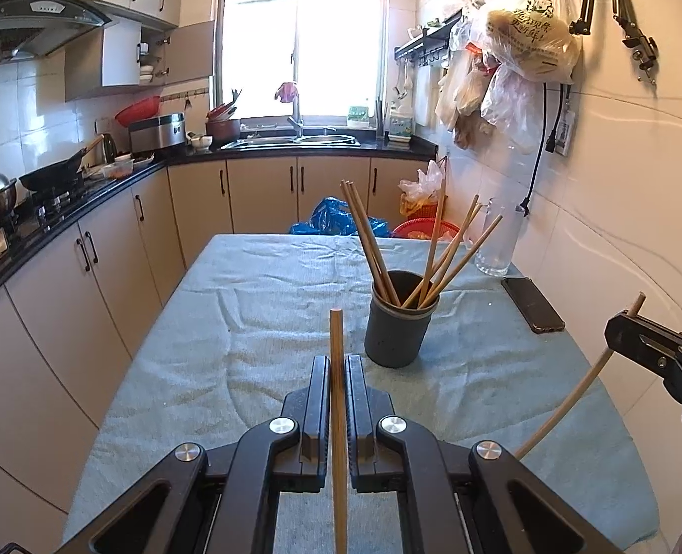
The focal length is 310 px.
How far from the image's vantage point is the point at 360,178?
4.956 feet

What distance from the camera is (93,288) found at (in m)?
0.861

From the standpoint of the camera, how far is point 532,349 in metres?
0.411

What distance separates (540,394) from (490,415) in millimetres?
95

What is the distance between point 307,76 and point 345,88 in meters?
0.275

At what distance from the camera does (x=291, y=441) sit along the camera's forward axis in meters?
0.074

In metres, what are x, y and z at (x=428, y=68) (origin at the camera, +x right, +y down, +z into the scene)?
(0.474, -1.127, 1.324)

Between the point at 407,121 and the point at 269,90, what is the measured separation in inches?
37.66

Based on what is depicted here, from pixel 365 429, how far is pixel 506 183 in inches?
38.89

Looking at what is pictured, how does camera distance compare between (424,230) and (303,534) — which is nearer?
(303,534)

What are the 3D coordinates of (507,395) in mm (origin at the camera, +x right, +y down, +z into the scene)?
(220, 154, 337)

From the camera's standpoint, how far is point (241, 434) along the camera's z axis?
282mm

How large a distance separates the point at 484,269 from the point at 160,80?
2.254 meters

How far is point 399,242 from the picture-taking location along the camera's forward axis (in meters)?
0.694

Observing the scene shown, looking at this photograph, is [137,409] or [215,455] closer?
[215,455]

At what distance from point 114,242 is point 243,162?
752 millimetres

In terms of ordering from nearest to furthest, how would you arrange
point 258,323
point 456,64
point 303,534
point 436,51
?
point 303,534 < point 258,323 < point 456,64 < point 436,51

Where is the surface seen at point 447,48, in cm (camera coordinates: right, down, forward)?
(50.5, -108.3, 108.4)

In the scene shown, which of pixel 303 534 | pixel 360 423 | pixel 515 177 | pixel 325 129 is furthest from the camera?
pixel 325 129

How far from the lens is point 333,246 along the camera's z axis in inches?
26.03

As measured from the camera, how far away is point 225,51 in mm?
1592

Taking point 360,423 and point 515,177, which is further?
point 515,177

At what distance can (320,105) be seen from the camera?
185.7 cm
